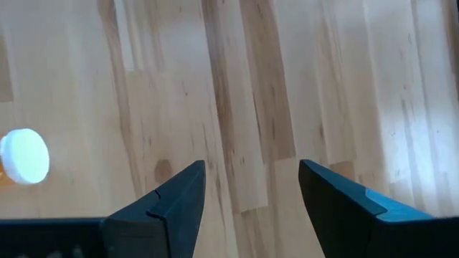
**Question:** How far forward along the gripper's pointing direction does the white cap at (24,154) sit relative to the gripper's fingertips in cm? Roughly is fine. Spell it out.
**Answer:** Six centimetres

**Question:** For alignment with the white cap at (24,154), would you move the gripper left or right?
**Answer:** Left

